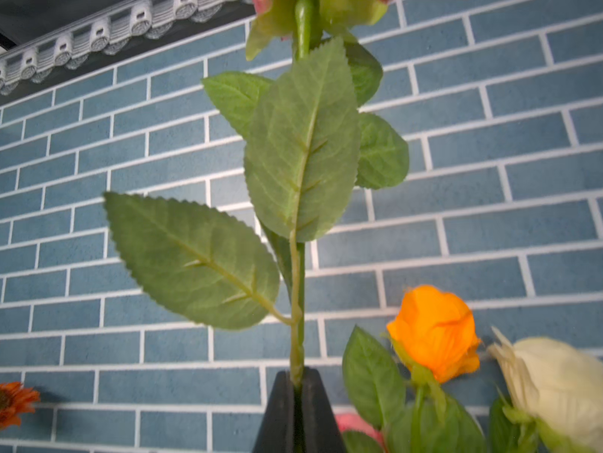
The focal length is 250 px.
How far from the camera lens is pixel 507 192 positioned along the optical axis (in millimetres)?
256

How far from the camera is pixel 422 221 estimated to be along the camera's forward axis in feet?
0.869

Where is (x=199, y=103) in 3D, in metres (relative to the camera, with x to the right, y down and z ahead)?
(-0.141, -0.157, 0.350)

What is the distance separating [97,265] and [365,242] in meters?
0.351

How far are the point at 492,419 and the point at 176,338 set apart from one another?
31.2 cm

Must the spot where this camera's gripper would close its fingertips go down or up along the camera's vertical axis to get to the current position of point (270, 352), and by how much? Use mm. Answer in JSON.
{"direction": "down", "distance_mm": 72}

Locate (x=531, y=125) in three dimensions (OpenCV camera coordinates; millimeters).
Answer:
(227, -93, 264)

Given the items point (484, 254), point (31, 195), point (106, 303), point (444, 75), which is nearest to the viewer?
point (484, 254)

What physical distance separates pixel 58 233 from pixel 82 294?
0.332 feet

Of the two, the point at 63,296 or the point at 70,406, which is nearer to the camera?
the point at 70,406

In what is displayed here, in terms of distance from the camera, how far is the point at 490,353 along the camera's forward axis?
0.692ft

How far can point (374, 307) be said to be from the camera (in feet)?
0.847

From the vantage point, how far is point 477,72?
28.5 cm

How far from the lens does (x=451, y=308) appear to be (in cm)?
19.3

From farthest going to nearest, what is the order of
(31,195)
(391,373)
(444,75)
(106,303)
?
(31,195) → (106,303) → (444,75) → (391,373)

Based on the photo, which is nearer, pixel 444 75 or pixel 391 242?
pixel 391 242

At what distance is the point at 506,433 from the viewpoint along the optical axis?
0.642 feet

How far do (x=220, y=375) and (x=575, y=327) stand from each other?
0.337 metres

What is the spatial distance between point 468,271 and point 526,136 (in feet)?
0.457

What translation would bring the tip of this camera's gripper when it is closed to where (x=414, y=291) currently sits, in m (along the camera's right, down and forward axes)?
(0.093, -0.005, 0.112)

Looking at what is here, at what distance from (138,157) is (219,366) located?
0.932 ft

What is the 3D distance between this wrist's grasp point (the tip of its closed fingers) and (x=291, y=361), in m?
0.011

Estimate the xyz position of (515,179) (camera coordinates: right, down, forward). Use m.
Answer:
(0.207, -0.043, 0.257)

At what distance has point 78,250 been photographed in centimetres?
34.4

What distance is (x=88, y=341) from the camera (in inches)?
12.30

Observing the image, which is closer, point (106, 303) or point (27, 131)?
point (106, 303)

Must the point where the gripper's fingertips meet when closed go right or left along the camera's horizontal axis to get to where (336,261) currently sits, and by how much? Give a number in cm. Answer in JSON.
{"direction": "right", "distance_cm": 4.1}
